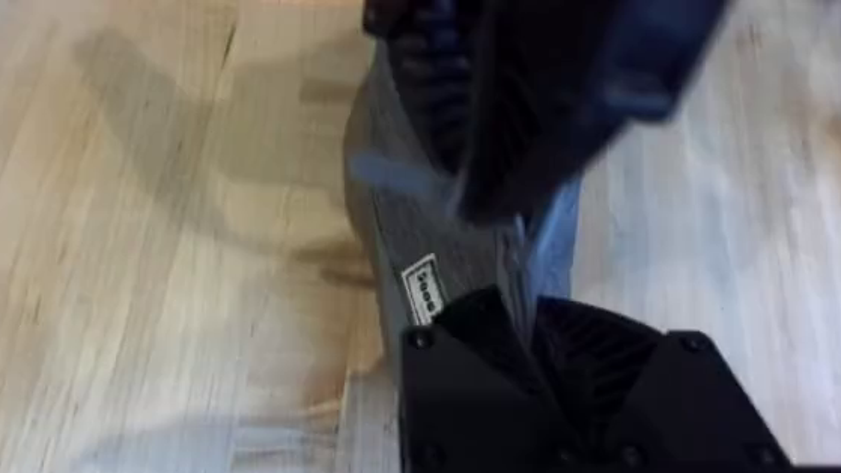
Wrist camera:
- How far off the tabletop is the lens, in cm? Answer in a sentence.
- The camera is at 26.8cm.
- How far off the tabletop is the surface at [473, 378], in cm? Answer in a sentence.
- Its height is 16.8cm.
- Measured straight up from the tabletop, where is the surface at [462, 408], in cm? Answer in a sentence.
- Its height is 17.3cm.
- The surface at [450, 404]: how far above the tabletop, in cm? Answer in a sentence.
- Its height is 17.2cm.
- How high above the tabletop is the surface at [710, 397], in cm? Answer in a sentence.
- It's 17.7cm up.
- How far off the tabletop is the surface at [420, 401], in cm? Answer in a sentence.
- It's 17.0cm up.
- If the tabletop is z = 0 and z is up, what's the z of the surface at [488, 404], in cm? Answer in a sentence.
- It's 17.3cm up.
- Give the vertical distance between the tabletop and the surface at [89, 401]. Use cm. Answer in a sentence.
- Its height is 0.0cm.
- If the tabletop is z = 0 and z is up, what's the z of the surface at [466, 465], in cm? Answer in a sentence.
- Its height is 18.1cm.
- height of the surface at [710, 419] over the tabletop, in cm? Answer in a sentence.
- It's 18.1cm up.
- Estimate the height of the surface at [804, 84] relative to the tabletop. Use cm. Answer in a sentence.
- It's 0.0cm up.
